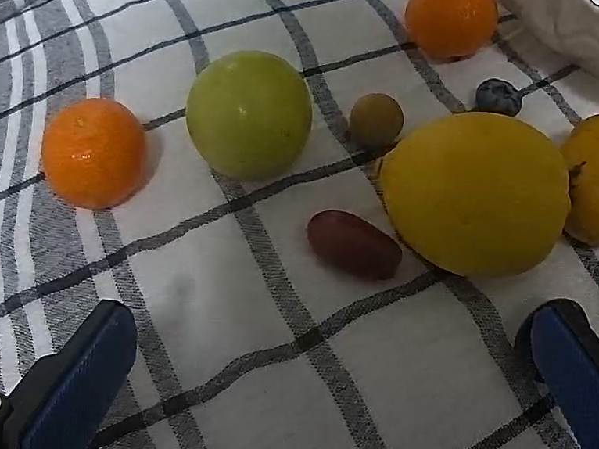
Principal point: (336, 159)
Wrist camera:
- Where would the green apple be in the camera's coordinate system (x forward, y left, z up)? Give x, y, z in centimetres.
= (16.5, 2.9, 1.8)
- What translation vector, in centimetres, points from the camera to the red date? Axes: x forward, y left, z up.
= (15.7, -0.7, -2.6)
